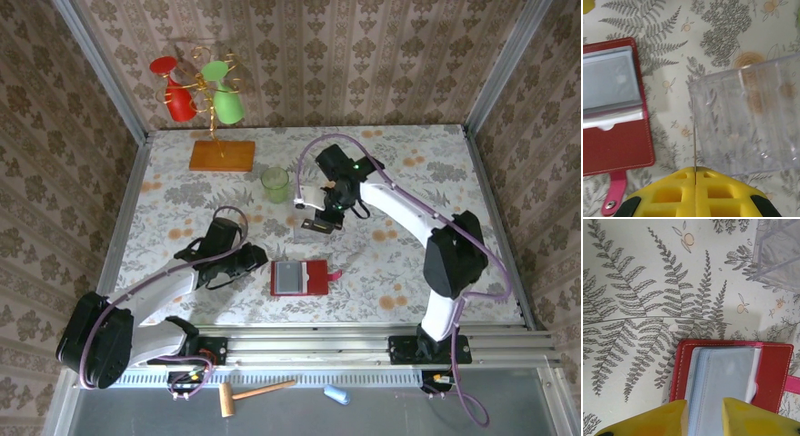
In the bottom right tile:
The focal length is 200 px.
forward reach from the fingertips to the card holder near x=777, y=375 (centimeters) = 11.4
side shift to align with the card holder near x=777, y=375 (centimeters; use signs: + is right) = 8.3
